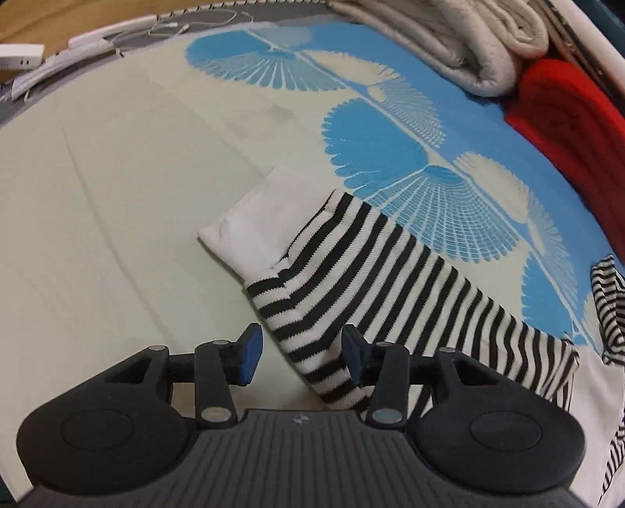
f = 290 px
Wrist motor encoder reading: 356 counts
### Give an estimate of the distance between point <128, 349> and the bedsheet at <117, 195>.
4.8 inches

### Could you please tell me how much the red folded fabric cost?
Sorry, the photo can't show its price.

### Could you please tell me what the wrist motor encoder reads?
It reads 356 counts.

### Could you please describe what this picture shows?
A black gripper with blue-tipped fingers is above a pale and blue patterned sheet, where a black-and-white striped garment lies near some folded fabrics.

### Given the bedsheet at <117, 195> and point <365, 358>, return the one farther from the camera.
the bedsheet at <117, 195>

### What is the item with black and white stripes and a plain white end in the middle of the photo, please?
A striped garment, seemingly its sleeve.

